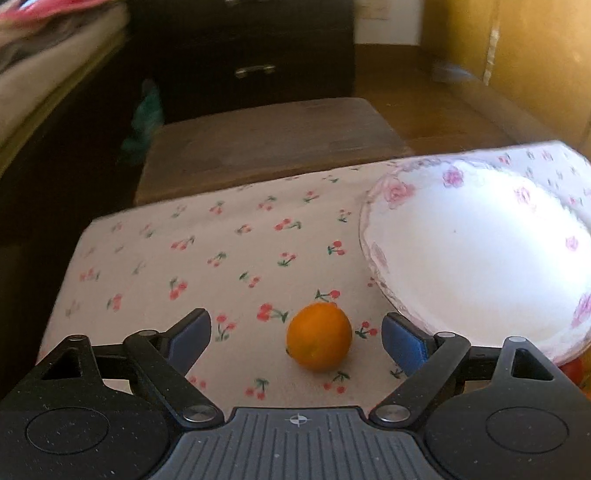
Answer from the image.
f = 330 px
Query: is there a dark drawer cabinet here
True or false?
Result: true
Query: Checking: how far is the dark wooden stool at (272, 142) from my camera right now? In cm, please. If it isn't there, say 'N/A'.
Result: 32.5
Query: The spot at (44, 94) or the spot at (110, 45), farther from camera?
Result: spot at (110, 45)
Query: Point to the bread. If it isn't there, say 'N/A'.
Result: N/A
